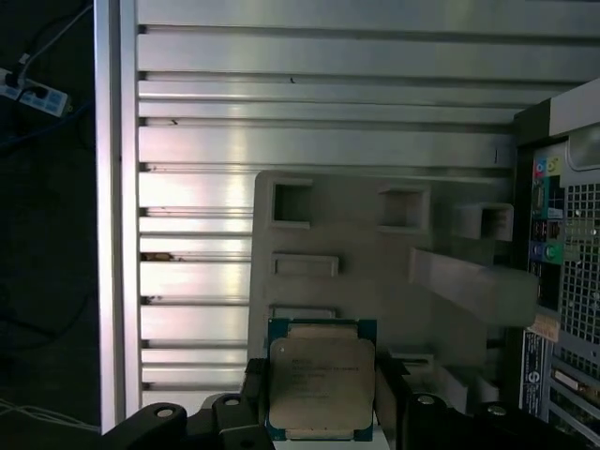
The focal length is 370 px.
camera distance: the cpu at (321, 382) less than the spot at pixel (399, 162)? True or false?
true
